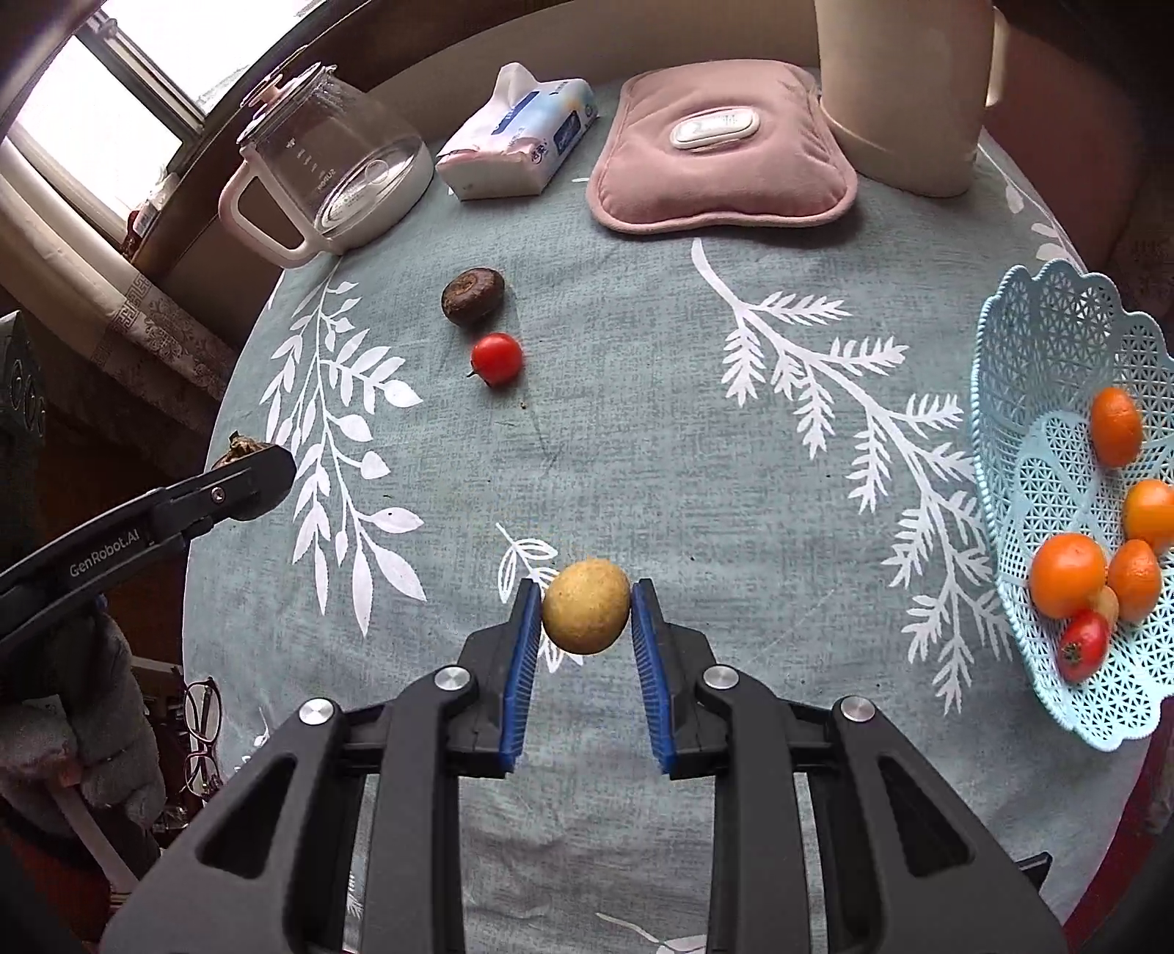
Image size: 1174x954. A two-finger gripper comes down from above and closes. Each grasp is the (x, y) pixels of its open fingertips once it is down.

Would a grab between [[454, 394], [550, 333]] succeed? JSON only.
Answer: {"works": true}

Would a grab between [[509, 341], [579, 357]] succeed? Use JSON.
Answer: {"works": false, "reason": "finger_hits_object"}

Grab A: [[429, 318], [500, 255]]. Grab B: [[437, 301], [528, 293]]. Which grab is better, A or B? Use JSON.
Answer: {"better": "B", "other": "slips"}

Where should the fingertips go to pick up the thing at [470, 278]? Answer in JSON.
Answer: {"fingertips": [[440, 335], [517, 269]]}

